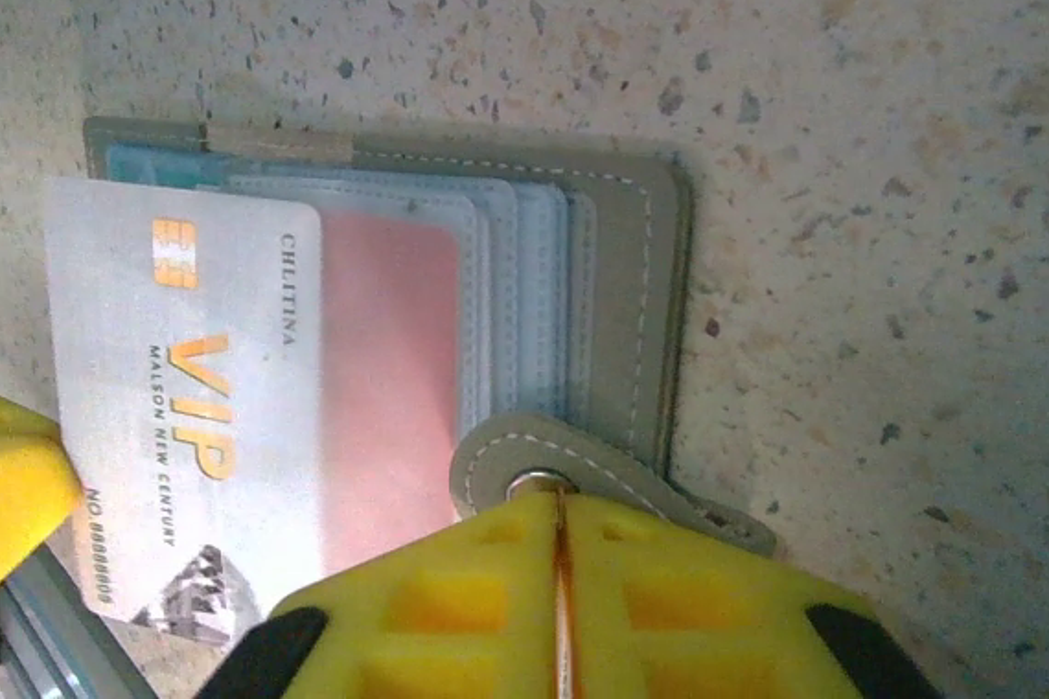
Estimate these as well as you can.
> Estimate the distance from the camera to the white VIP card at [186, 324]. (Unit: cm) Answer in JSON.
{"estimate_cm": 11.7}
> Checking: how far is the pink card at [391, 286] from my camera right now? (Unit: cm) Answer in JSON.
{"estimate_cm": 10.3}
